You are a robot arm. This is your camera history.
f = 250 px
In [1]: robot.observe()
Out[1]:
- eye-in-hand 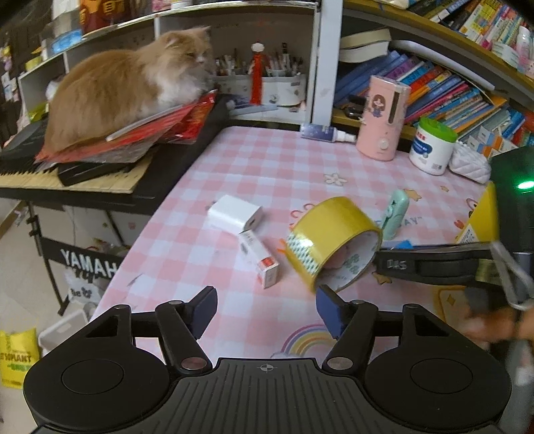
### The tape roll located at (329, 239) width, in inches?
3.0 inches

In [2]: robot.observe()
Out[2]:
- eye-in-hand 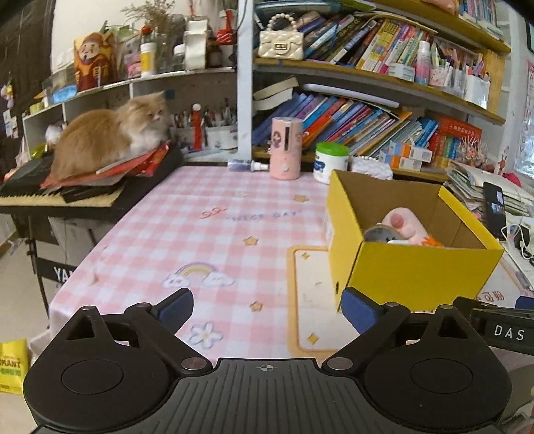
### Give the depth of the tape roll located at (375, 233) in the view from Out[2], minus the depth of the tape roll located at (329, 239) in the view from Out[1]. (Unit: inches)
6.7 inches

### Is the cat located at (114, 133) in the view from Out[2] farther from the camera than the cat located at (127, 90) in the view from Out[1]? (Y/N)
Y

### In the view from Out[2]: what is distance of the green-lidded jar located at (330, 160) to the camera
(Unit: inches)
24.7 inches

